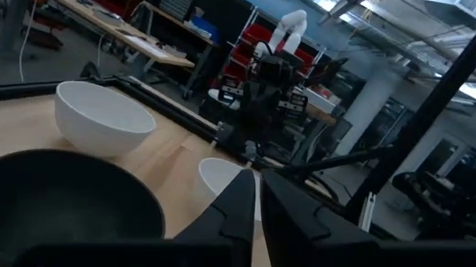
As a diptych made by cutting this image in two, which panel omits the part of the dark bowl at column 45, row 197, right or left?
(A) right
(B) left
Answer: A
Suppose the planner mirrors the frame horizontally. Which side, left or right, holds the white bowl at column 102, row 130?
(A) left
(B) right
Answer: B
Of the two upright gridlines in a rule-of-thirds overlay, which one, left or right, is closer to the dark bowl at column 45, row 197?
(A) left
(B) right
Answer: A
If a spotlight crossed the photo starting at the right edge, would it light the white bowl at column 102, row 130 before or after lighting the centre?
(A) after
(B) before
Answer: A
